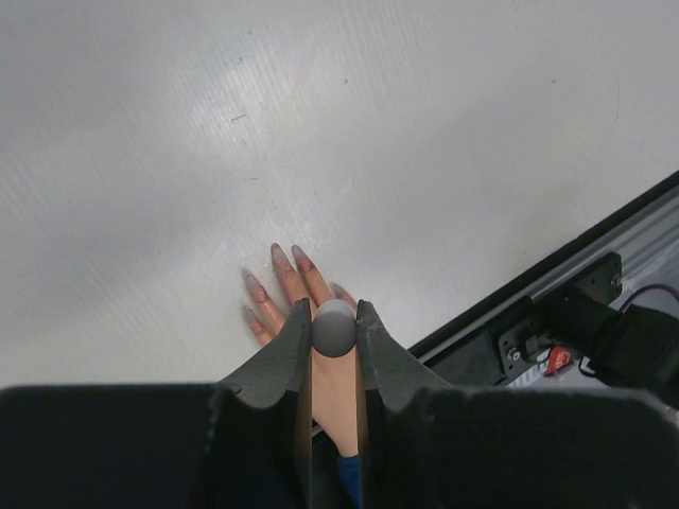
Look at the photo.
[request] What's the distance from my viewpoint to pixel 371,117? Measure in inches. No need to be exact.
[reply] about 13 inches
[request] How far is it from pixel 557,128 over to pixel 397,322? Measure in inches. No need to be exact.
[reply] about 10 inches
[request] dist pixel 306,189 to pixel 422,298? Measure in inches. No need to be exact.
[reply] about 6 inches
